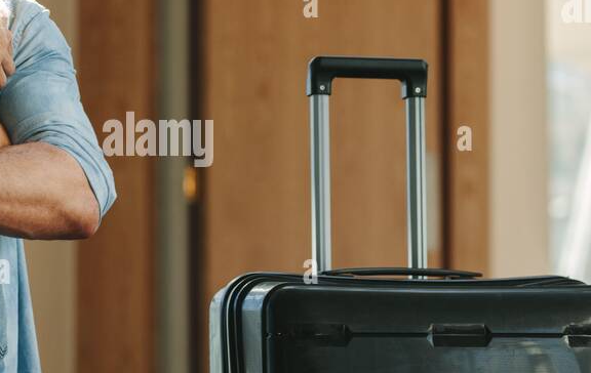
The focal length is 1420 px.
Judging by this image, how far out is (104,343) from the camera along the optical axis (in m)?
3.32

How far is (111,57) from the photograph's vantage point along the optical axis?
3.35 metres

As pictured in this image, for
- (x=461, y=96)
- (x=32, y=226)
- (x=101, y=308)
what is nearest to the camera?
(x=32, y=226)

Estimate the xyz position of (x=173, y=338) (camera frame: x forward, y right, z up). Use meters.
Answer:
(3.35, -0.29, -0.36)

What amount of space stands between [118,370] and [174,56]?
754 millimetres

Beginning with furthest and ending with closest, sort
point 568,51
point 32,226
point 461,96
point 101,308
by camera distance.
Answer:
point 568,51 → point 461,96 → point 101,308 → point 32,226

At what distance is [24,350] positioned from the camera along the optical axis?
2001 millimetres

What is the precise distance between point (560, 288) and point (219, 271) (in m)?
1.74

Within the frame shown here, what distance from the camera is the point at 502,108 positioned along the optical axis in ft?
13.6

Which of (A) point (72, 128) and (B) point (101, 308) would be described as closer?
(A) point (72, 128)

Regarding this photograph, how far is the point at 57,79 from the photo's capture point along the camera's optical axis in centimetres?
206

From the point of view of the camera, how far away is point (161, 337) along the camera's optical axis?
11.0 feet

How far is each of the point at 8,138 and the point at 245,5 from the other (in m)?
1.54

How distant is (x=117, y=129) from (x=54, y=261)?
36 centimetres

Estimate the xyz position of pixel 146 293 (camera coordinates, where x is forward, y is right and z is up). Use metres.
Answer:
(3.34, -0.35, -0.25)

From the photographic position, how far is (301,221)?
11.6 ft

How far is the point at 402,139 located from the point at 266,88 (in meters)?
0.48

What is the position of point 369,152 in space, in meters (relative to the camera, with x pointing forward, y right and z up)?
(3.70, 0.19, 0.09)

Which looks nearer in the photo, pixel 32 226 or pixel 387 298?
pixel 387 298

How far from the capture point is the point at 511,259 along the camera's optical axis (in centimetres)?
416

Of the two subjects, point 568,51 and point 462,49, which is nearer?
point 462,49

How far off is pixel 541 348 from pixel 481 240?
7.66ft

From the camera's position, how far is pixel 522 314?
1.67 meters
